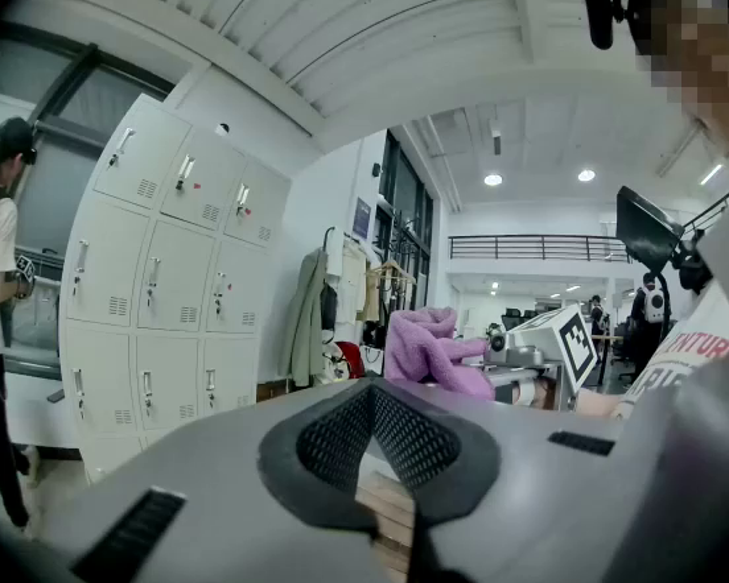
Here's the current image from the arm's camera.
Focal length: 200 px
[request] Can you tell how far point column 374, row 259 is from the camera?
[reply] 1.89 metres
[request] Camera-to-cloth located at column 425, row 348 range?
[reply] 0.12 metres
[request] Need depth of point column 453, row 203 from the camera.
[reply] 5.78 metres
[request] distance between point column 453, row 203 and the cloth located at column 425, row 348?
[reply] 6.96 metres
